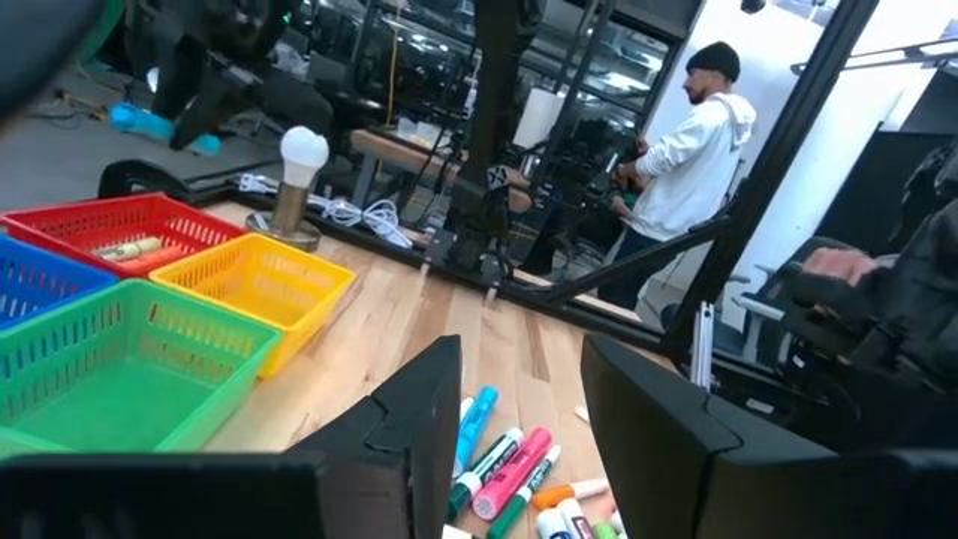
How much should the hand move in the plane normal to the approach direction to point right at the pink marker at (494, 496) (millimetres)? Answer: The gripper should go 2 mm left and 206 mm down.
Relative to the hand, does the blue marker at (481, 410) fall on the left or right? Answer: Pretty sure it's left.
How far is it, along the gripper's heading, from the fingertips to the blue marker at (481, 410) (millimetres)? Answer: Around 261 mm forward.
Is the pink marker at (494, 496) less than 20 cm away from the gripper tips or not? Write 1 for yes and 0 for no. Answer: 0
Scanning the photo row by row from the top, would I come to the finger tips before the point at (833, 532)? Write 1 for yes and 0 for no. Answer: 1.
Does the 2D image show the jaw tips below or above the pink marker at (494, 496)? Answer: The jaw tips appear above the pink marker at (494, 496) in the 2D image.
